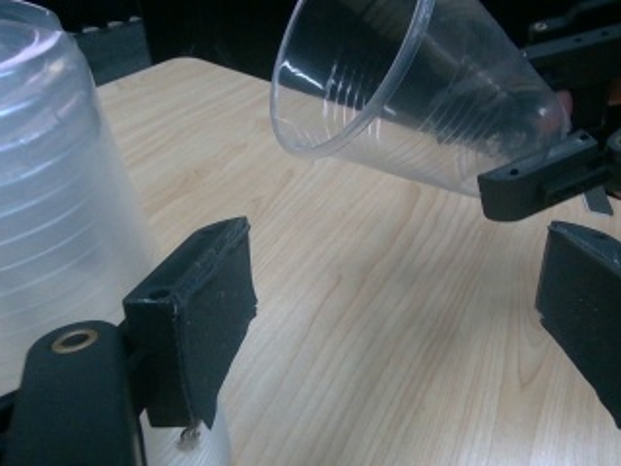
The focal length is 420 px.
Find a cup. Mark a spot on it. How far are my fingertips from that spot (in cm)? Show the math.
Where the fingertips would meet: at (393, 261), depth ≈ 11.4 cm
Cup: at (412, 96), depth ≈ 10.3 cm
Ahead = object depth - fingertip depth = 10.3 - 11.4 = -1.1 cm
Right of the fingertips ≈ 0.4 cm
Down from the fingertips ≈ -4.1 cm
Distance = √(ahead² + right² + down²) = √((-1.1)² + 0.4² + (-4.1)²) = 4.3 cm
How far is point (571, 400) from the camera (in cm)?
23.5
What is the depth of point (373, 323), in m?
0.260
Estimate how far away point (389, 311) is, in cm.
26.8
